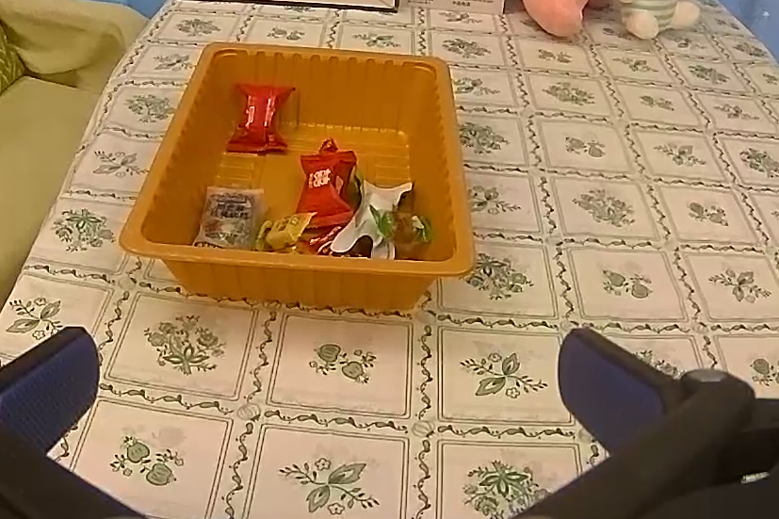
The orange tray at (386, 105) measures 211 millimeters across.
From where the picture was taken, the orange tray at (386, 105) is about 621 millimeters away.
